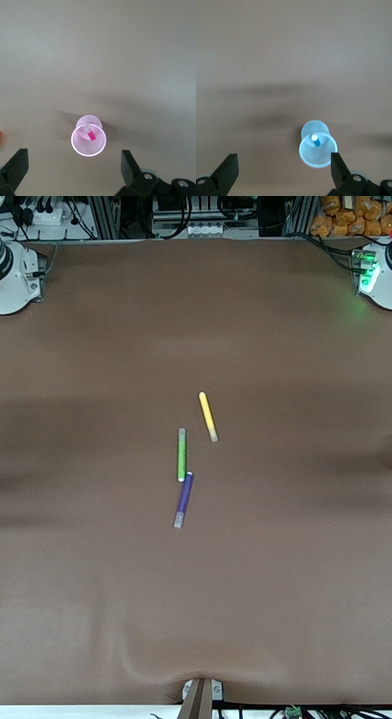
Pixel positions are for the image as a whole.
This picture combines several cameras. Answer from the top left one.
Which way, and how far, should the hand shift sideways to be centered on the pink cup at (88, 146) in cm?
2.0 centimetres right.

How far in front of the tool tip does the pink cup at (88, 146) sit along the approach axis, ignoring sideways offset in cm?
28.8 centimetres.

